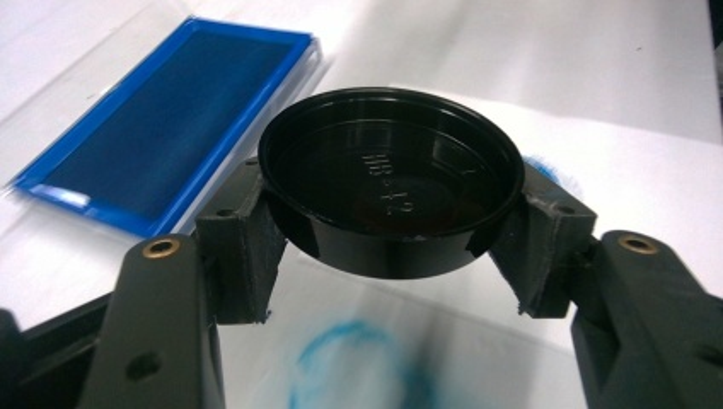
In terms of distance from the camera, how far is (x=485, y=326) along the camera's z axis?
0.123m

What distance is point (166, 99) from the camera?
0.606 feet

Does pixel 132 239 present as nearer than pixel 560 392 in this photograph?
No

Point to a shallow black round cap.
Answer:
(391, 196)

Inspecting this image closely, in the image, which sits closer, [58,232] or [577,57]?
[58,232]

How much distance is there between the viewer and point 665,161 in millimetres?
151

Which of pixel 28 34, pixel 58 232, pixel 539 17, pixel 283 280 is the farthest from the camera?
pixel 28 34

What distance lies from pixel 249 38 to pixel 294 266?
0.139m

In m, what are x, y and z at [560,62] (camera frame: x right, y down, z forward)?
(0.103, -0.074, 0.191)

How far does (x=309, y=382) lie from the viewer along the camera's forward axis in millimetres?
119

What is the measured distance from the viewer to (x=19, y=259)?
0.517 ft

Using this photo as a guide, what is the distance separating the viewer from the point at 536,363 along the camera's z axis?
11.6cm

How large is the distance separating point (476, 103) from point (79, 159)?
7.36 inches

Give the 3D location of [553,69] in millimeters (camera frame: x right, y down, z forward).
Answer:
(98, -70, 188)

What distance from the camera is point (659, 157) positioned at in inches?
6.00

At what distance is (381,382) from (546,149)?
11.8 centimetres

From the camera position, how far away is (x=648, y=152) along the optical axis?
0.506 feet

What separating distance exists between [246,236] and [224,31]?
0.188 meters
